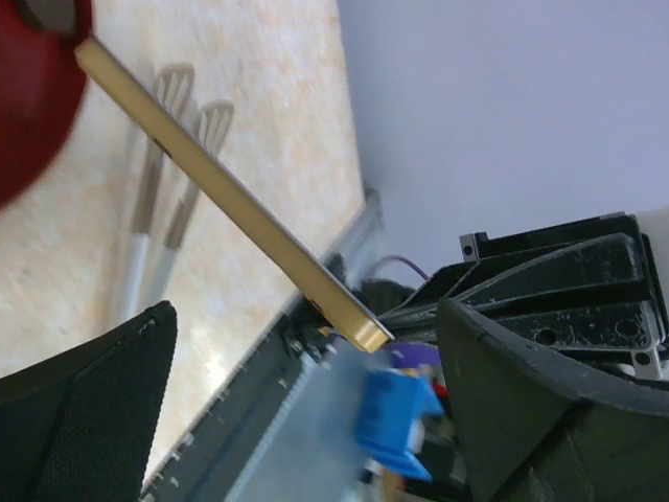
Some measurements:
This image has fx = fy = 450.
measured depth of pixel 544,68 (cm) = 68
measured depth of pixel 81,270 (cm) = 32
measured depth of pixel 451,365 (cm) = 13
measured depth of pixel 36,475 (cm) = 7
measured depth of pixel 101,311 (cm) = 34
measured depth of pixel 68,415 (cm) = 8
